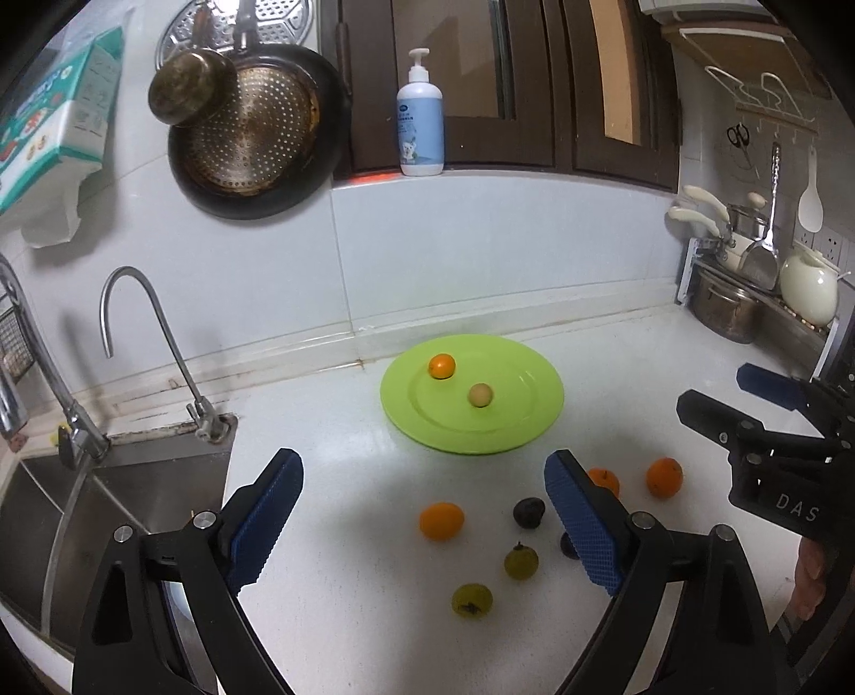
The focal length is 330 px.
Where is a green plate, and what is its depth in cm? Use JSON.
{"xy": [432, 411], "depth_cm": 37.7}
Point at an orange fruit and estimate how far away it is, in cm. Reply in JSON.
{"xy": [663, 476], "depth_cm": 23.7}
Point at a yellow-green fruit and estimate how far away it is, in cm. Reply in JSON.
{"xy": [521, 563], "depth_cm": 20.4}
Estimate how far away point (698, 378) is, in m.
0.383
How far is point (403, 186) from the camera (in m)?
0.370
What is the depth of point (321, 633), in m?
0.178
